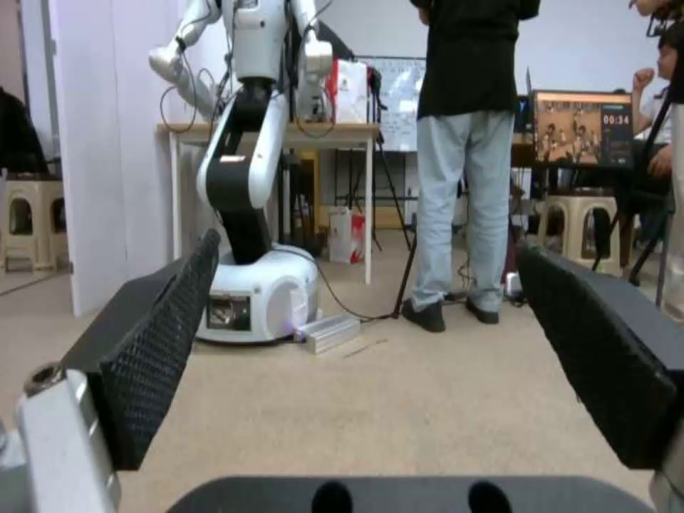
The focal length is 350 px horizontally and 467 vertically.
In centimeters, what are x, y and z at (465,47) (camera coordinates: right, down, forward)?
(42.3, -54.9, 120.7)

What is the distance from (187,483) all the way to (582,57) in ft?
16.02

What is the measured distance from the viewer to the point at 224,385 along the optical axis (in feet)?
3.28

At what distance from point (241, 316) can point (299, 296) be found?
20.5 centimetres

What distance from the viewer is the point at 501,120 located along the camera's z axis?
1269mm

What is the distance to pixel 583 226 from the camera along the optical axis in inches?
65.33

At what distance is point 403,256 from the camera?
250.6 cm

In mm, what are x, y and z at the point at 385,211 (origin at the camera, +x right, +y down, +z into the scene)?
(428, -354, 3578)

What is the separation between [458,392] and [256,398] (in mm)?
553

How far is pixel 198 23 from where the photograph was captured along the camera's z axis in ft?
4.41

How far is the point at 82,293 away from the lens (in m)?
1.48

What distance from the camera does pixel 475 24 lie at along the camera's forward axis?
1.19 meters

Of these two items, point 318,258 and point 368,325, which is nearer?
point 368,325

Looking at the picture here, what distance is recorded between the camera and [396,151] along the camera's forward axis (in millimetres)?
3911

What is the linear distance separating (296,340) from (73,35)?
1.35 m

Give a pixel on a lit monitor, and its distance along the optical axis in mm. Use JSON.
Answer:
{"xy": [583, 128], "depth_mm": 1827}

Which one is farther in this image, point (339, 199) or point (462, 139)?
point (339, 199)

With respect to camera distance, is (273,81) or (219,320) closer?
(219,320)

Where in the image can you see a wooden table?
(291, 133)
